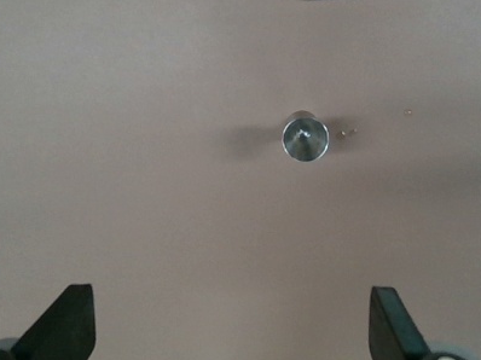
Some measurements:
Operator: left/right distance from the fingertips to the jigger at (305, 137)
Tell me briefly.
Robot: Should be 2.5 inches to the right.
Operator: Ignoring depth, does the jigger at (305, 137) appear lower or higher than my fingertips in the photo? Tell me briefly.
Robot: The jigger at (305, 137) is higher in the photo.
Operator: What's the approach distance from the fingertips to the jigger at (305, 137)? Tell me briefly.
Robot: About 16.4 inches along the axis.
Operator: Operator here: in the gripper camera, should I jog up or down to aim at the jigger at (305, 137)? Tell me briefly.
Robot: Up, in its own frame.
